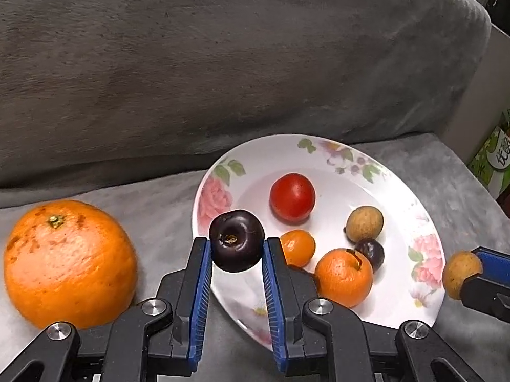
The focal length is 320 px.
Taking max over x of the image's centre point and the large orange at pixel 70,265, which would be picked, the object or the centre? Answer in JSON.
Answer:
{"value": "the centre"}
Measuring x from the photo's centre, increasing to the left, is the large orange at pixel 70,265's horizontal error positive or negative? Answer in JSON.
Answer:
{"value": "positive"}
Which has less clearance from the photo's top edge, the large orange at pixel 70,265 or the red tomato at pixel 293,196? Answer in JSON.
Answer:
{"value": "the red tomato"}
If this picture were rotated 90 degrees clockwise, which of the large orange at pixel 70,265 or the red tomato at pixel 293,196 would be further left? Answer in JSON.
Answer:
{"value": "the large orange"}
